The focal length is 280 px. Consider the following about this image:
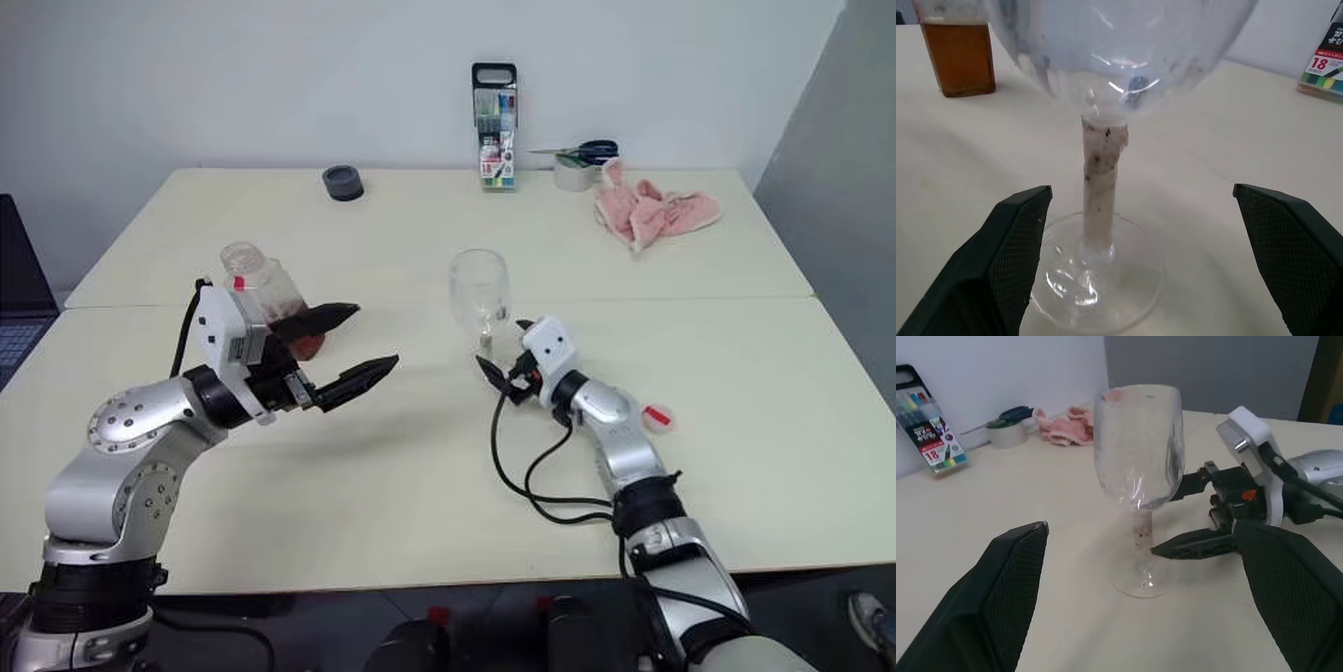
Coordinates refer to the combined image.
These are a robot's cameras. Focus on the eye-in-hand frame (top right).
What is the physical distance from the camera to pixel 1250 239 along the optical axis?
0.092m

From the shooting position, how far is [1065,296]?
12.5 centimetres

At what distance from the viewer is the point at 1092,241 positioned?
0.134 m

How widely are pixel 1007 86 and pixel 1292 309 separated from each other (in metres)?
0.344

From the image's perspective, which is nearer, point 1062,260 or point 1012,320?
point 1012,320

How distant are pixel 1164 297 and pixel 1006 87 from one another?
299mm

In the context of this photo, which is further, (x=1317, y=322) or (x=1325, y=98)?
(x=1325, y=98)

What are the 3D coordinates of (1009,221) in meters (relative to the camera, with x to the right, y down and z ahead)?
(-0.026, 0.013, 0.068)

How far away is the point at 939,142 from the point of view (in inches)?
8.58

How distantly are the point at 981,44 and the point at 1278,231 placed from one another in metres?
0.310

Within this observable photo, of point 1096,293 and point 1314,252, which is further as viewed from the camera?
point 1096,293

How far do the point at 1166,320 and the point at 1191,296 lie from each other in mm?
17

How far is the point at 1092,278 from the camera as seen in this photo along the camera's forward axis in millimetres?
133

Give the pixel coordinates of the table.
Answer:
[1224,139]

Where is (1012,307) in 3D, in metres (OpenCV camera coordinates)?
(-0.025, 0.034, 0.066)

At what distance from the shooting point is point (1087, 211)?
0.373ft

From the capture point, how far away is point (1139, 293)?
12.9 centimetres

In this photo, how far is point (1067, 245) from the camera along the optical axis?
0.146 meters
